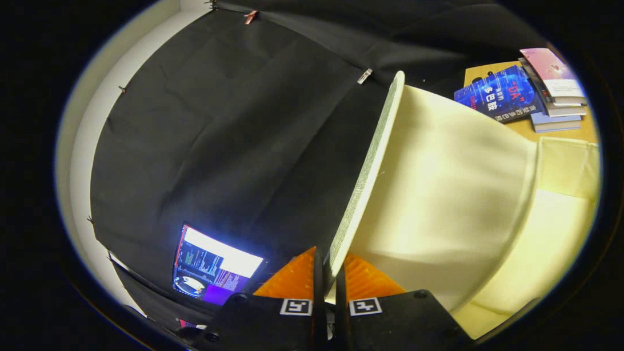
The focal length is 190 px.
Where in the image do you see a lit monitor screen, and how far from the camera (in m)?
(214, 266), 0.588 m

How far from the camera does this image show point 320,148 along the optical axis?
2.570ft

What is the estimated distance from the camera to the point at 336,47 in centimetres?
68.3

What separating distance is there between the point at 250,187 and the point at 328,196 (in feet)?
1.12

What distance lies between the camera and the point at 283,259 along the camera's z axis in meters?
0.81

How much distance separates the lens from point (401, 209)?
14.6cm

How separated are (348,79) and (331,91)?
0.398 ft

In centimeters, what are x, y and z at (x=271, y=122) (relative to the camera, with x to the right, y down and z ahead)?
(-17.1, -24.6, 73.0)

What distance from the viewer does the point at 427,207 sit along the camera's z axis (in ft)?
0.47

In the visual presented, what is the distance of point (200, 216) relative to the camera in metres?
0.71

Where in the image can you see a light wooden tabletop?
(584, 131)

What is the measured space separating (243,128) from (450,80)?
3.097ft

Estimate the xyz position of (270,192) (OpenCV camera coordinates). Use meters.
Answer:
(-0.174, 0.080, 0.768)

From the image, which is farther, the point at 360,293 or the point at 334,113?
the point at 334,113

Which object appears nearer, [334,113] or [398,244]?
[398,244]

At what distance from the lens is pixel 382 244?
5.71 inches

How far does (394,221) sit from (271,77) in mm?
804

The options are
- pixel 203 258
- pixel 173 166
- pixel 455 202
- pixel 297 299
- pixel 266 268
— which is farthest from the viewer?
pixel 266 268

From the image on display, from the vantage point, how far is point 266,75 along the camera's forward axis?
27.20 inches
